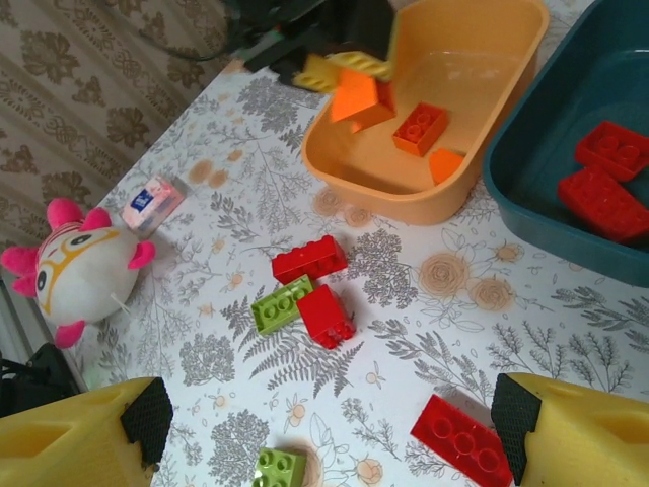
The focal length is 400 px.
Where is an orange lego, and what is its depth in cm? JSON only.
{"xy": [427, 122], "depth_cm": 38.5}
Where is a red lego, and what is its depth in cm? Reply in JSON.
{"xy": [451, 433], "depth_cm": 25.7}
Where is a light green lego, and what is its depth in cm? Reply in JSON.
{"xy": [274, 311], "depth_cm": 36.7}
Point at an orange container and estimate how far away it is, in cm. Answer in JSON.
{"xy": [464, 51], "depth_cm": 43.5}
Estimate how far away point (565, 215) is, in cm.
31.3
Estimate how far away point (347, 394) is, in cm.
31.8
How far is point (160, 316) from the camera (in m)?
0.439
